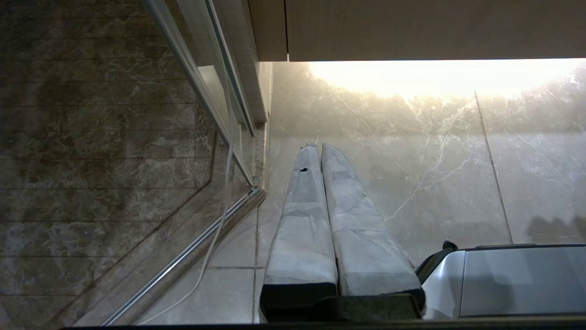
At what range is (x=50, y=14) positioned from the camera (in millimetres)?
871

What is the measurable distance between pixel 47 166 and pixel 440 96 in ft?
3.226

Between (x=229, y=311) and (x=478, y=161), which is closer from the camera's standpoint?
(x=229, y=311)

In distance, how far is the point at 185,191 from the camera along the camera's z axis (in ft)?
2.209

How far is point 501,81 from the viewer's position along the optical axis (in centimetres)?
80.6

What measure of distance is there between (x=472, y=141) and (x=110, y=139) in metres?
0.894

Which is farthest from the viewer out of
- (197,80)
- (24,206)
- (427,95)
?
(427,95)

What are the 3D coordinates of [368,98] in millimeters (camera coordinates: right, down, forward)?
(210, -192, 786)

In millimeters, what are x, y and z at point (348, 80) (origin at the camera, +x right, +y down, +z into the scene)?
(160, -245, 804)

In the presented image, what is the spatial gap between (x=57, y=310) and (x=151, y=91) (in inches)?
20.57

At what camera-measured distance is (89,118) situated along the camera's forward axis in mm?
749

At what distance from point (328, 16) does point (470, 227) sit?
546 millimetres

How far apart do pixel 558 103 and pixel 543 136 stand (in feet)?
0.390

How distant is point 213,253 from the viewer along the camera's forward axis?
0.636 meters

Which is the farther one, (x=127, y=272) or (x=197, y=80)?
(x=127, y=272)

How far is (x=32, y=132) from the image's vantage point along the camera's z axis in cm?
73.6

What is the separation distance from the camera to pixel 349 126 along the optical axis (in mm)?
759

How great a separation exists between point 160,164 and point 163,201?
0.303ft

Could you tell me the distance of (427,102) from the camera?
78.2cm

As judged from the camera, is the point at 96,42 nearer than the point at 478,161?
No

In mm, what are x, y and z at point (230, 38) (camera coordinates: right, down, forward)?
(-92, -208, 465)

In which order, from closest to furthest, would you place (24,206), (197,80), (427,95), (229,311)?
(197,80) → (229,311) → (24,206) → (427,95)

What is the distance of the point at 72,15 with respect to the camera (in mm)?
868
